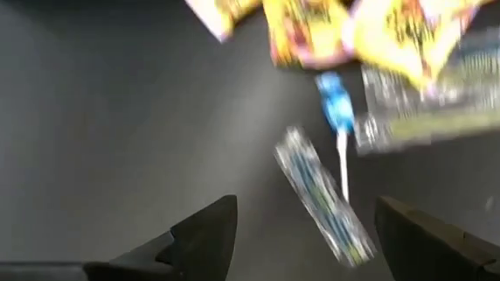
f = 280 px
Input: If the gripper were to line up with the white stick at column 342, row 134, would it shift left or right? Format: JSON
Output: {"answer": "right"}
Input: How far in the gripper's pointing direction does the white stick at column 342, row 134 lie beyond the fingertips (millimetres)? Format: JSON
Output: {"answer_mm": 109}
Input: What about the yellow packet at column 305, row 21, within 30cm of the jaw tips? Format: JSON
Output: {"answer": true}
